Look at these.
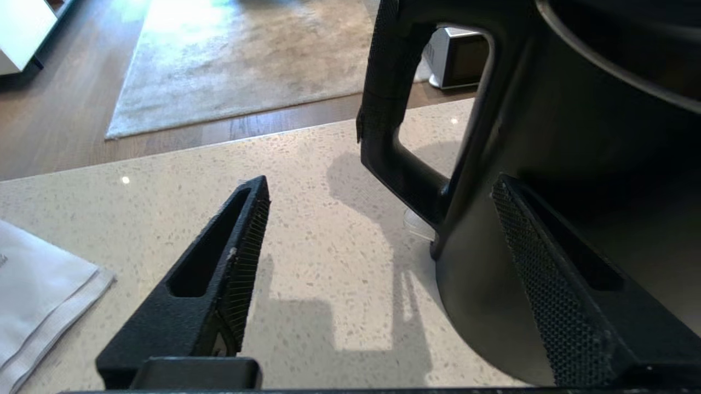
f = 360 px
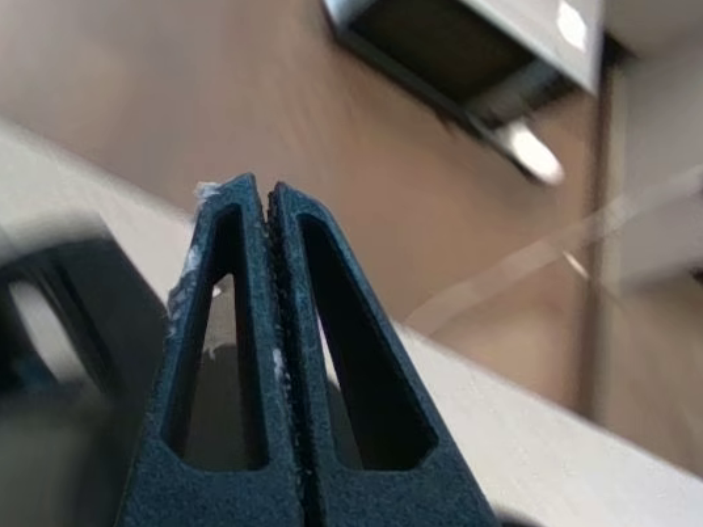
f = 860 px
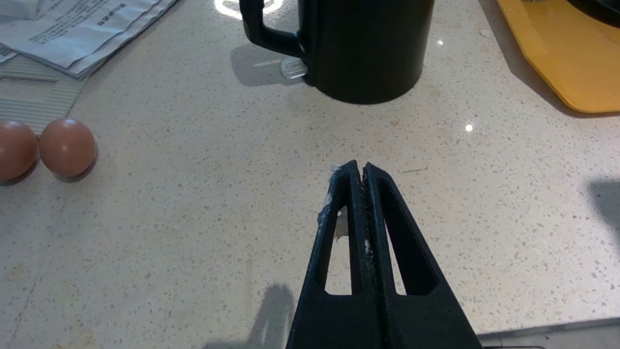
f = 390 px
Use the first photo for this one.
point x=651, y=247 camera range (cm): 10
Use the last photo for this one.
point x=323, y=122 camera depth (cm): 40
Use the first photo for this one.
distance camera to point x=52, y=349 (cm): 23
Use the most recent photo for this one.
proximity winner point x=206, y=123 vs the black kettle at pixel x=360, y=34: black kettle at pixel x=360, y=34
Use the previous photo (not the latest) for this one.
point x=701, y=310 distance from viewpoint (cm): 227
